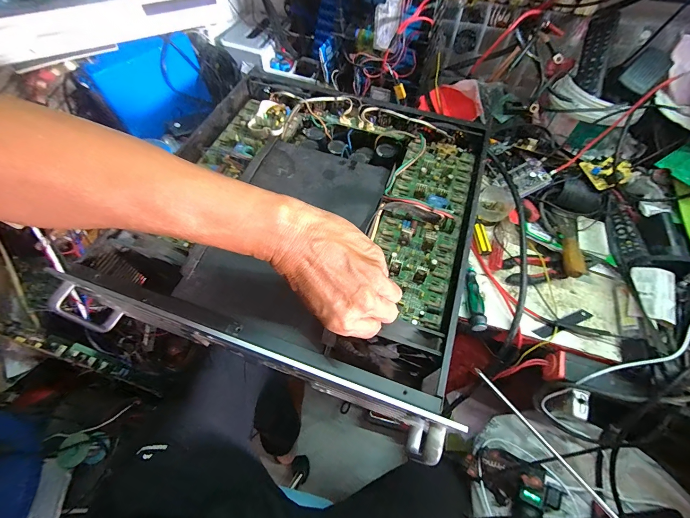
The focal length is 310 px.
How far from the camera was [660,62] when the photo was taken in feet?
1.629

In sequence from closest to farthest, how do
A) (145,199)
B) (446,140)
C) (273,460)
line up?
(145,199) < (446,140) < (273,460)

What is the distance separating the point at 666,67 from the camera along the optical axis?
49.5 centimetres

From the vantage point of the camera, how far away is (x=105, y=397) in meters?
0.785

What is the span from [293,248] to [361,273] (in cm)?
6.1

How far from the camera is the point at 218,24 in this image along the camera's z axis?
69.2cm

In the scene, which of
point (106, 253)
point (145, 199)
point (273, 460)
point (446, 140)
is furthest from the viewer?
point (273, 460)

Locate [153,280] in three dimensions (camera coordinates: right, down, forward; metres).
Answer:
(-0.287, 0.032, 0.466)

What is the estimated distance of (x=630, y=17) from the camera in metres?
0.549

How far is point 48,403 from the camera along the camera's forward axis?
0.771 m

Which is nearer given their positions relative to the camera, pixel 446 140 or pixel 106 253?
pixel 106 253

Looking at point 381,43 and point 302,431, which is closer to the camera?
point 381,43

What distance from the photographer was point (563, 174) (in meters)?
0.544

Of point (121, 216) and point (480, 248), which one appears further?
point (480, 248)

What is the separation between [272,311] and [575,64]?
68.6 cm

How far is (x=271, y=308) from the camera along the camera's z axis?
347 millimetres

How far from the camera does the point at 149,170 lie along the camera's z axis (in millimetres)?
216

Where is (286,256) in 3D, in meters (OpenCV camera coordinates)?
(-0.049, -0.002, 0.259)

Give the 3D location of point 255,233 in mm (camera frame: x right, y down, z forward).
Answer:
(-71, -20, 247)

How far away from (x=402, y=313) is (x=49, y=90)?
0.654 meters

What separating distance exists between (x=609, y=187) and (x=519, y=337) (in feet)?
0.999

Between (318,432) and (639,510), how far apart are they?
2.431ft

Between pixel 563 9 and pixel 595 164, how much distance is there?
0.283 metres
